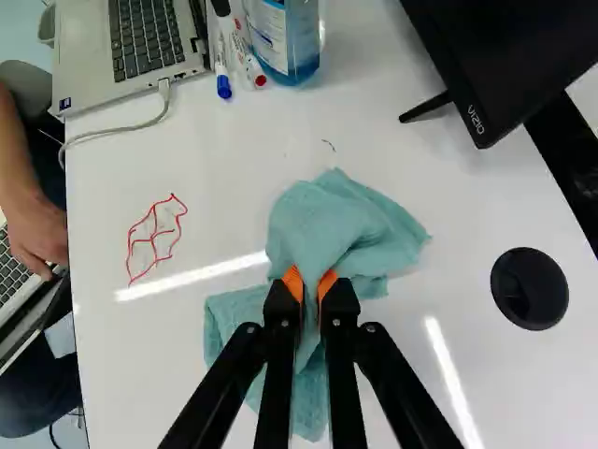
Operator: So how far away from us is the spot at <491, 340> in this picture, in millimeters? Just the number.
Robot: 232
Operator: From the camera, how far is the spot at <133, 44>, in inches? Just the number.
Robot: 12.4
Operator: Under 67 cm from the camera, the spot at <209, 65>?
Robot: Yep
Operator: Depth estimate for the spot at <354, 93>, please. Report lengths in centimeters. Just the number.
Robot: 30.5
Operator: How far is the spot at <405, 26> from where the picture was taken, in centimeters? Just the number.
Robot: 32.9
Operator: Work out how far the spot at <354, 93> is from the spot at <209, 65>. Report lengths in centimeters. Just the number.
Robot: 20.6
